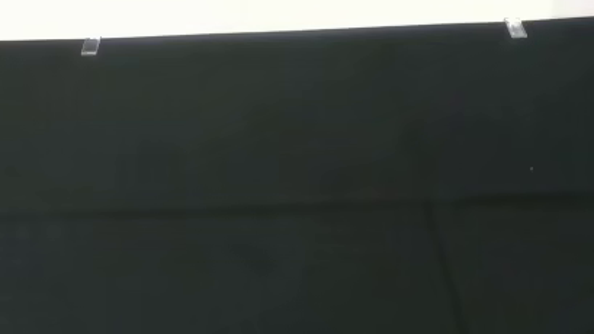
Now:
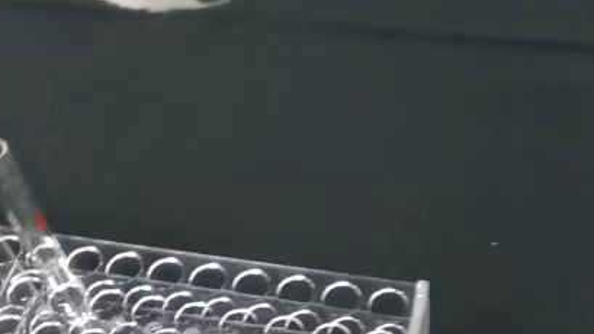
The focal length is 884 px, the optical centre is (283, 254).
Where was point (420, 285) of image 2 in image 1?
out of view
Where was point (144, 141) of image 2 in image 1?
out of view
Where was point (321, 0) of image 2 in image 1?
[65, 190]
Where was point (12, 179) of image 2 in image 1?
out of view
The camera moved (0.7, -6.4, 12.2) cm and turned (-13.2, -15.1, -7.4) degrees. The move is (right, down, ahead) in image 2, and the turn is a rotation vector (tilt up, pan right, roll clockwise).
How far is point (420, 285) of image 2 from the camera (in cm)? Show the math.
Same point in image 1: out of view, so can't triangulate
Depth ≈ 44.1 cm
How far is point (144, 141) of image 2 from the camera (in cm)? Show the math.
Same point in image 1: out of view, so can't triangulate
Depth ≈ 62.4 cm
